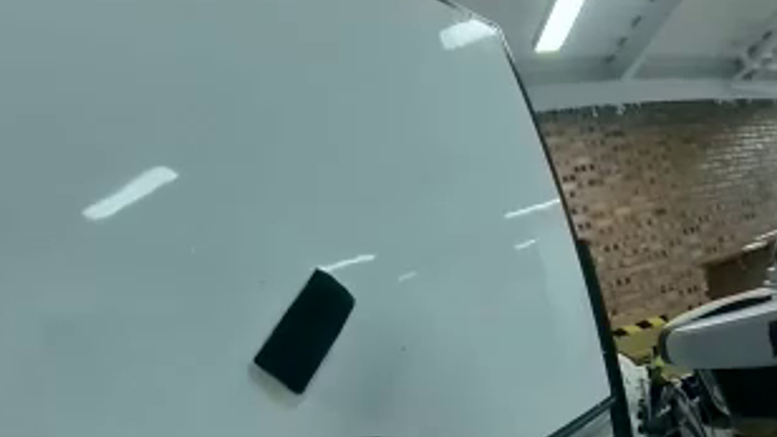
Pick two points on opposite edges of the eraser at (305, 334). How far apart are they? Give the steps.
Actual size ≈ 11.6 cm
Edge pixels: (276, 378), (339, 284)
Size in pixels = √((339 - 276)² + (378 - 284)²) = 113 px
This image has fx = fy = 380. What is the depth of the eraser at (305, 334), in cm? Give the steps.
Depth = focal length × actual size / size in pixels = 380 × 11.6 / 113 = 39.0 cm
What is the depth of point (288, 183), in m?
0.415
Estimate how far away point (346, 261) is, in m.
0.424
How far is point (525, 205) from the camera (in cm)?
66.3
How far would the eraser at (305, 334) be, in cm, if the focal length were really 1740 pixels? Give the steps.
Depth = focal length × actual size / size in pixels = 1740 × 11.6 / 113 = 178.6 cm
